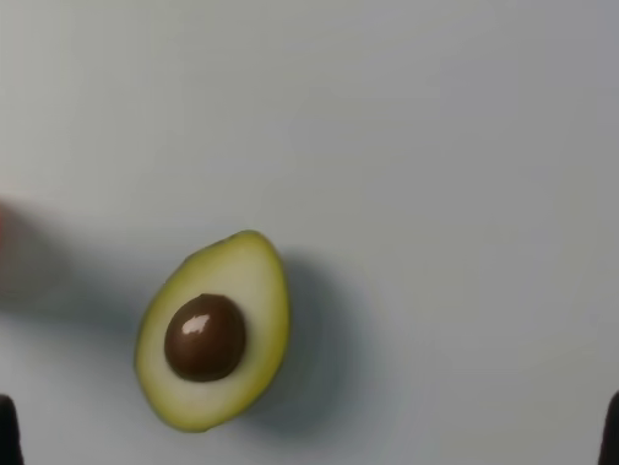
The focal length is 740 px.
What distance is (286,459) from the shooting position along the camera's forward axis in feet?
1.166

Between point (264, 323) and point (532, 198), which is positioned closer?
point (264, 323)

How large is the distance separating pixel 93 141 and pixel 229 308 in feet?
0.366

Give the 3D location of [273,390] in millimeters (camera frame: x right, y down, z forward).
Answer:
(-17, 76, 356)

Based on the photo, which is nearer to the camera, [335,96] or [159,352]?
[159,352]

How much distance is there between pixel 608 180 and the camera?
366 mm

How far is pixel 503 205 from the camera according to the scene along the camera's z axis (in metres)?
0.363

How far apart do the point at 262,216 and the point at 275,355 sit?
0.240 ft

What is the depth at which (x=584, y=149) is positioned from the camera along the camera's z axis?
36.6 cm

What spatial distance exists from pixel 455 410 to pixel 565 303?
7.4 centimetres

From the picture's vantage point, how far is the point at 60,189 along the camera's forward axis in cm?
35.7

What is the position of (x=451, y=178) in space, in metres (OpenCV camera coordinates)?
(0.069, -0.026, 0.363)

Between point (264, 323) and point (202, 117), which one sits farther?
point (202, 117)

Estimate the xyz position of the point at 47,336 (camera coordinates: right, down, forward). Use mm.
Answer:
(-127, 50, 354)

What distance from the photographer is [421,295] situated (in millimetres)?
360

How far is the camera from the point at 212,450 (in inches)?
13.95

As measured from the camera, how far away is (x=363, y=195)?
361 mm

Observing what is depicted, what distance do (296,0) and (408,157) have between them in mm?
95

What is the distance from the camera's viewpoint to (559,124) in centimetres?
36.6

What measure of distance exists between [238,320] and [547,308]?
0.495ft

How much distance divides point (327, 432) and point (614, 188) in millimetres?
181
